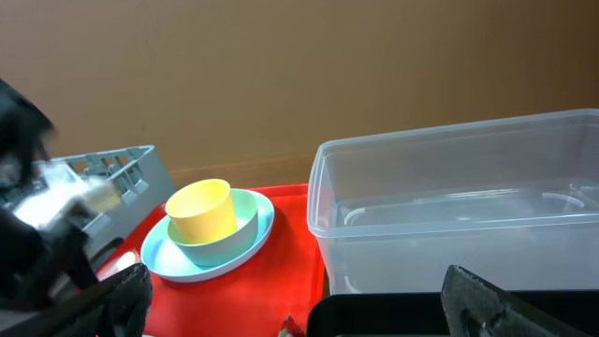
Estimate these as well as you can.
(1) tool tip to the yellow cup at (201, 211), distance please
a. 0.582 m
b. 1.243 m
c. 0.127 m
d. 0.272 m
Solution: d. 0.272 m
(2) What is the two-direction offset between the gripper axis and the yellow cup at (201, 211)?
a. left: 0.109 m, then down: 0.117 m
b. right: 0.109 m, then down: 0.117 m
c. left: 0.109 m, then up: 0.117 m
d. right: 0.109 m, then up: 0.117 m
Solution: a. left: 0.109 m, then down: 0.117 m
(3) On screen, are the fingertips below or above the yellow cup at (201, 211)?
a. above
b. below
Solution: b. below
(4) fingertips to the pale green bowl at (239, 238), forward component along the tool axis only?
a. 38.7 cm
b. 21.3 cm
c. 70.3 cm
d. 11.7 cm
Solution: b. 21.3 cm
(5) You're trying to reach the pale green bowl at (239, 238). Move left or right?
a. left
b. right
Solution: a. left
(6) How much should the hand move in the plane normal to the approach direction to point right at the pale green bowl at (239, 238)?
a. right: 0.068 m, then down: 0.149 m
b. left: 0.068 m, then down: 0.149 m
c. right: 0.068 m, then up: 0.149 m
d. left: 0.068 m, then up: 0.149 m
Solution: b. left: 0.068 m, then down: 0.149 m
